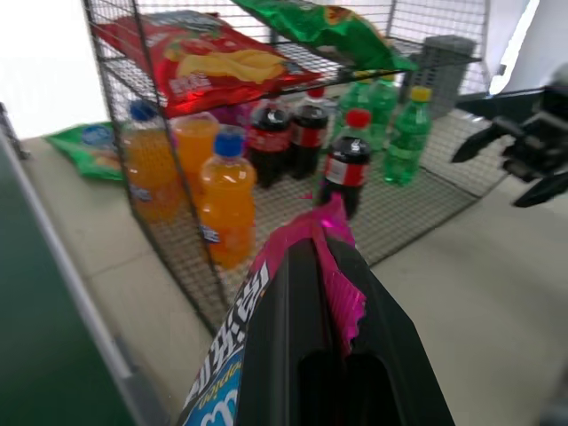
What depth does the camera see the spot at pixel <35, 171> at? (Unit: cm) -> Roughly 53.6 cm from the viewpoint.
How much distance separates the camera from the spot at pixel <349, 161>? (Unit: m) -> The depth is 0.443 m.
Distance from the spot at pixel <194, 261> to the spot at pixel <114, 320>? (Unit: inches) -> I'd say 4.3 in.
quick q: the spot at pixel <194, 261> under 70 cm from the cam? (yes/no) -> yes
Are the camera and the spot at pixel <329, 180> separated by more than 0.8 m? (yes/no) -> no
